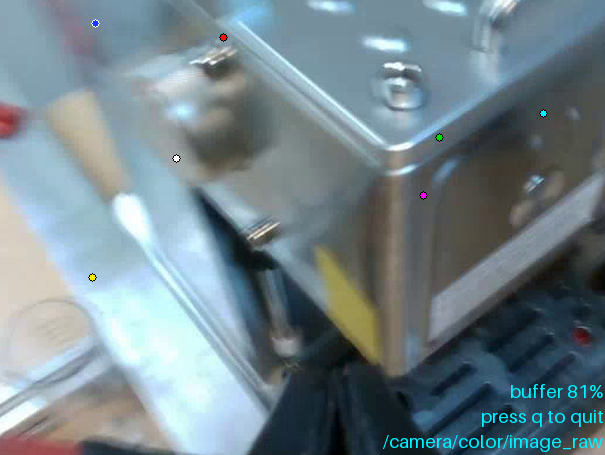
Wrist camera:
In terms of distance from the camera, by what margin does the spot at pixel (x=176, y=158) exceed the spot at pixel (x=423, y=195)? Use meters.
0.069
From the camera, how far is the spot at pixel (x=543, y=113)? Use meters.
0.156
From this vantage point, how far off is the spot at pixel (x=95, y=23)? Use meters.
0.272
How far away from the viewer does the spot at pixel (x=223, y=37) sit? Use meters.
0.166
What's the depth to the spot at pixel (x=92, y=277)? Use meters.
0.467
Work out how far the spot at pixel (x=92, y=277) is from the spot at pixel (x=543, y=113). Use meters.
0.368
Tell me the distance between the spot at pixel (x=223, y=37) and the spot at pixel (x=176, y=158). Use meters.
0.058
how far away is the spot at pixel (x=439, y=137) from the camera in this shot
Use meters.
0.137
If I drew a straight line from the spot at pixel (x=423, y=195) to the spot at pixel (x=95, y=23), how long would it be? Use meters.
0.175
